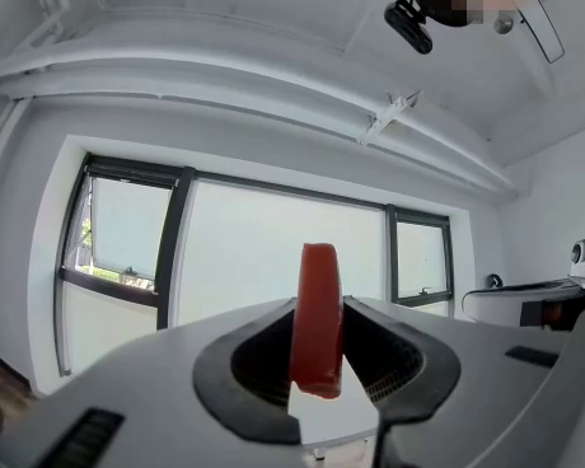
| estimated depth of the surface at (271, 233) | 134.6 cm |
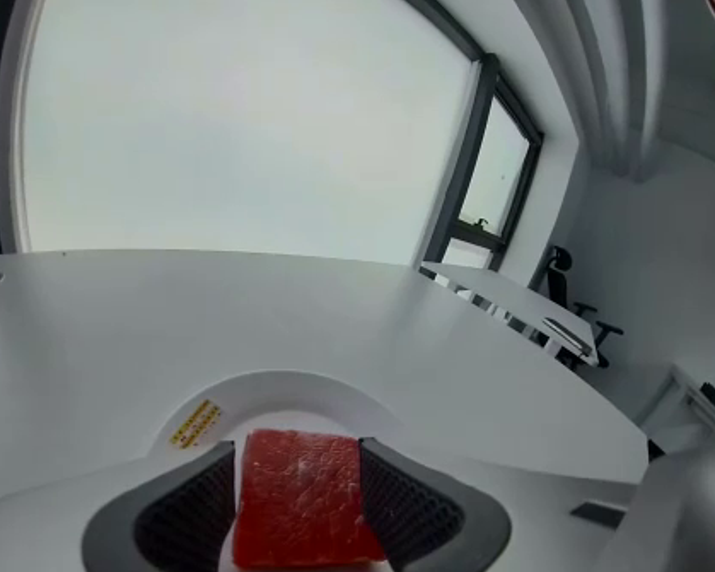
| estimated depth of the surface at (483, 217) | 157.1 cm |
